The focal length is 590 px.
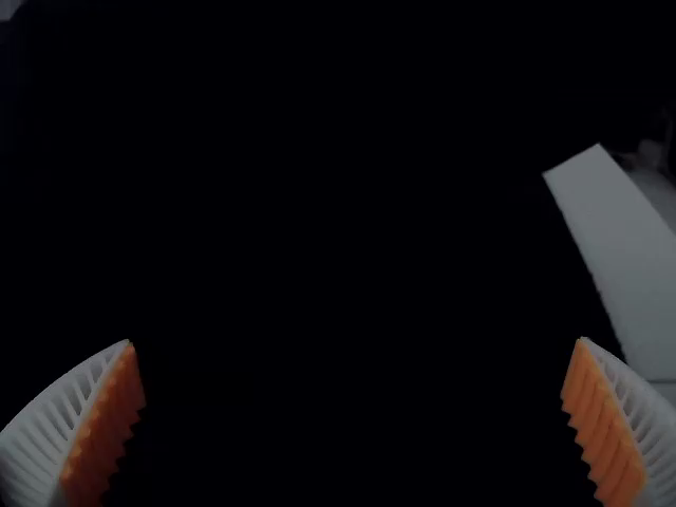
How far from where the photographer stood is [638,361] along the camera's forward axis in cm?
43.1

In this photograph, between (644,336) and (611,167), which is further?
(611,167)

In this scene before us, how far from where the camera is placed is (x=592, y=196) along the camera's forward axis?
0.725 metres

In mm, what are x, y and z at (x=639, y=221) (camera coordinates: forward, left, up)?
(679, -388, 57)

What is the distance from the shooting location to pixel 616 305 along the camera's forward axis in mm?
504

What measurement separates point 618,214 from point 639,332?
0.269 meters

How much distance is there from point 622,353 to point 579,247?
0.195 metres

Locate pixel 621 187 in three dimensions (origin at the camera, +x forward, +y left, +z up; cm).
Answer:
(77.5, -41.1, 11.5)

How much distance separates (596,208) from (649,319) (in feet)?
0.809

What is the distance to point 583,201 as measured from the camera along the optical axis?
71.1cm

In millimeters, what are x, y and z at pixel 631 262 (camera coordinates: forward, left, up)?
(579, -318, 2)

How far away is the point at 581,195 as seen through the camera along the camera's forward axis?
0.726 meters

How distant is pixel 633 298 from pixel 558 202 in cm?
21.2

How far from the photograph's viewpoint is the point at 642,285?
0.538m

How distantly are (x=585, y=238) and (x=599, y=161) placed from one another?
1.043ft

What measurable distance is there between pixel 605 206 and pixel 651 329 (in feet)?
0.913

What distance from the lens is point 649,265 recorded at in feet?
1.896

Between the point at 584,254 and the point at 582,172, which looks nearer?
the point at 584,254

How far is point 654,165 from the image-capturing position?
3186 mm

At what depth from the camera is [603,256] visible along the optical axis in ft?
1.924

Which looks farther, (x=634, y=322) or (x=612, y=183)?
(x=612, y=183)
